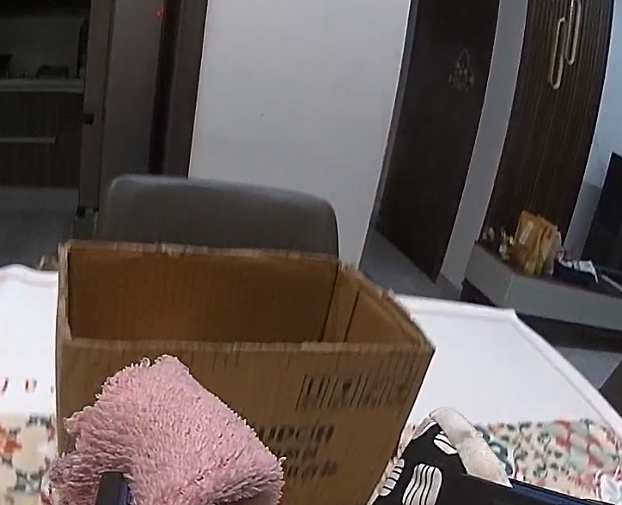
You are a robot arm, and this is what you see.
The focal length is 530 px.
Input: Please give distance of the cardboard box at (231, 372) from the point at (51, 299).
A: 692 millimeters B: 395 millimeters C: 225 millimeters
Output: B: 395 millimeters
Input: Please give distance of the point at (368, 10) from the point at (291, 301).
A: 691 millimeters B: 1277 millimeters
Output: B: 1277 millimeters
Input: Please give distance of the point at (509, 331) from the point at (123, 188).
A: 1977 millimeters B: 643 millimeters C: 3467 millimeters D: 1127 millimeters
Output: B: 643 millimeters
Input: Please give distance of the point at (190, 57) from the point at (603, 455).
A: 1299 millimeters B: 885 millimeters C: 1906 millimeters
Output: A: 1299 millimeters
